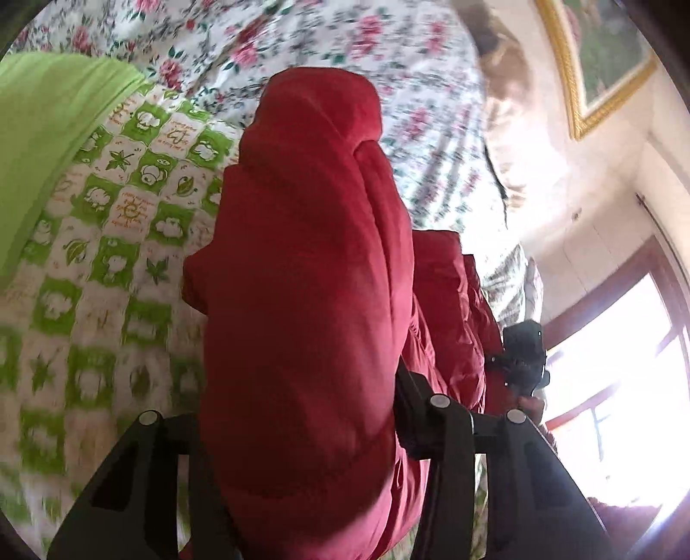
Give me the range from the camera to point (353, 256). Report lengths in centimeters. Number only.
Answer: 7.5
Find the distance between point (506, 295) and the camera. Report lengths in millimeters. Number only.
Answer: 934
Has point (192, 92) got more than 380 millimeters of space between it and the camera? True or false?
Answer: False.
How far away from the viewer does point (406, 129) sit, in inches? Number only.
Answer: 12.3
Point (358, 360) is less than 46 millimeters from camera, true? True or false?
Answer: False.
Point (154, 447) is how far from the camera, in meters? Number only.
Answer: 0.053
